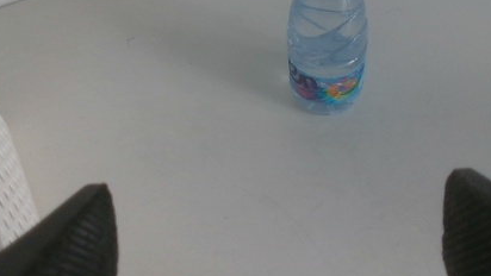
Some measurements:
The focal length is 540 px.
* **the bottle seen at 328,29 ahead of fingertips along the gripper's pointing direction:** 10.9 inches
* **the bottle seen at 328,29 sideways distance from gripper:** Right: 1.6 inches
